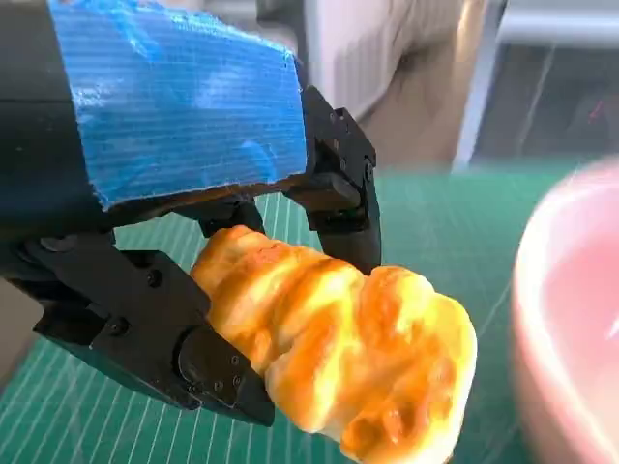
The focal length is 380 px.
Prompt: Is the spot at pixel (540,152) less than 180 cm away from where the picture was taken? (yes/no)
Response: Yes

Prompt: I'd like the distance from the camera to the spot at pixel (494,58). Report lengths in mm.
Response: Roughly 719 mm

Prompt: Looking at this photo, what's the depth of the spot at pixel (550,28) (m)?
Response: Roughly 0.653 m

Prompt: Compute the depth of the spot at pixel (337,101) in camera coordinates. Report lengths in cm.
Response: Roughly 113.0 cm

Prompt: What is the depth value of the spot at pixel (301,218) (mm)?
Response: Roughly 355 mm

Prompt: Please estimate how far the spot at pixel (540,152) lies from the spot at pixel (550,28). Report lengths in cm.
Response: Roughly 26.9 cm

